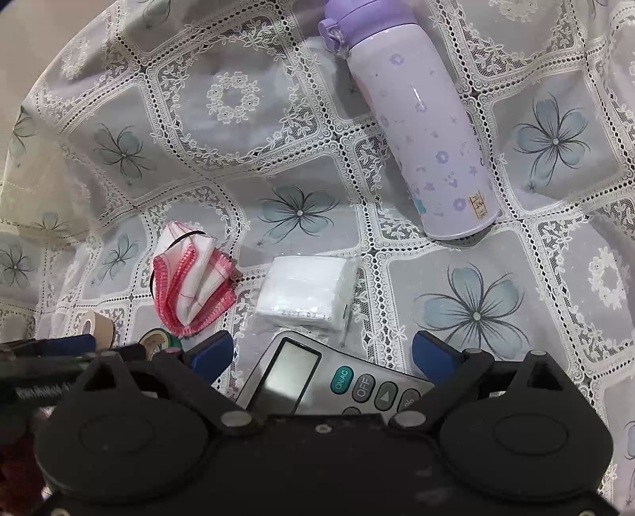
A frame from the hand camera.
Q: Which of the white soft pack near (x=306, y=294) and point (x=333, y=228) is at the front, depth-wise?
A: the white soft pack near (x=306, y=294)
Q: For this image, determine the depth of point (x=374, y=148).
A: 227 millimetres
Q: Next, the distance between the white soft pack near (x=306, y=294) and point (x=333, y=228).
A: 81 millimetres
